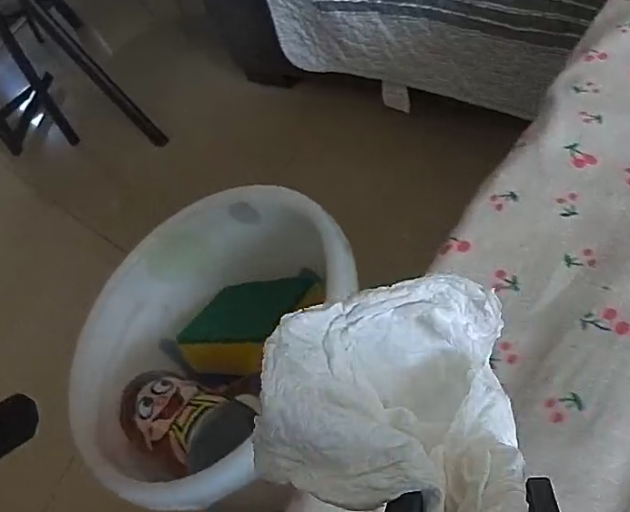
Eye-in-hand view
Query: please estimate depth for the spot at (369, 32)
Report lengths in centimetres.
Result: 65.6 centimetres
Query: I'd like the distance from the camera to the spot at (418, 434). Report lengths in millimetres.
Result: 107 millimetres
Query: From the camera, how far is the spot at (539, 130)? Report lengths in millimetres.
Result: 261 millimetres
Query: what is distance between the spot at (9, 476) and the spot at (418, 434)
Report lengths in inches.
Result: 34.7 inches
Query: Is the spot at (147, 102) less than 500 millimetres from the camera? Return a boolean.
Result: false
